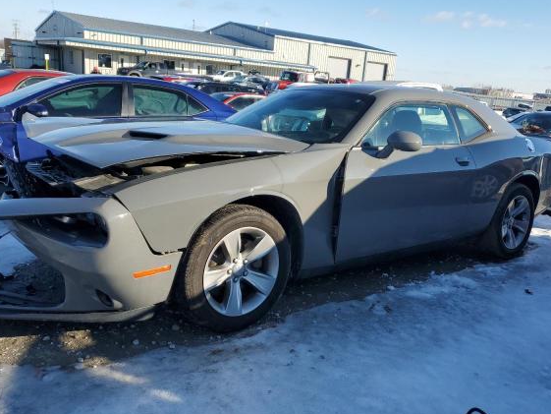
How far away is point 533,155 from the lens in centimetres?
477

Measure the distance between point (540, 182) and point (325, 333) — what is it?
3193 millimetres

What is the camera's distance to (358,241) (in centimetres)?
347

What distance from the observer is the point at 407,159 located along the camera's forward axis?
12.0ft

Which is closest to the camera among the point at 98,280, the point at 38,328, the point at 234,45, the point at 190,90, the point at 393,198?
the point at 98,280

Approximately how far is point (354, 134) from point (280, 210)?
0.80 meters

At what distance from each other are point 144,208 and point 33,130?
5.32 feet

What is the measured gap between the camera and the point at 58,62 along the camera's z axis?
4864cm

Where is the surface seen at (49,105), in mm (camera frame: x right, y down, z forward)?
(-2389, -1069, 5313)

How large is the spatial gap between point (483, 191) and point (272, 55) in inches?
2166

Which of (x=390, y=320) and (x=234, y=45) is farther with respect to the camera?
(x=234, y=45)

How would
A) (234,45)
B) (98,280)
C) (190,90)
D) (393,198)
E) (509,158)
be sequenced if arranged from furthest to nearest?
1. (234,45)
2. (190,90)
3. (509,158)
4. (393,198)
5. (98,280)

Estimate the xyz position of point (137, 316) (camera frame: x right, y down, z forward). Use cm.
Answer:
(-74, 59, 268)

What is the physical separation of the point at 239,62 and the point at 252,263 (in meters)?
50.0

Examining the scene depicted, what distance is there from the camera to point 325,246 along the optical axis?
11.0 ft

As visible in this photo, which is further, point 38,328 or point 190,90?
point 190,90

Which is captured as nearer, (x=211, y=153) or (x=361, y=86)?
(x=211, y=153)

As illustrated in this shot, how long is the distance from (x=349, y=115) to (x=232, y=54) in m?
51.6

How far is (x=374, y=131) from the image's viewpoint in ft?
11.7

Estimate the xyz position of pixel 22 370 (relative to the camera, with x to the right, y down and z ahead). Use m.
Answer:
(-1.29, 0.83, 2.54)

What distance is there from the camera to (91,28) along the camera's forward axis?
45043mm

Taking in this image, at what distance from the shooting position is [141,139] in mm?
3044

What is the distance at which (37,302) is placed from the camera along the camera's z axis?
8.91 ft
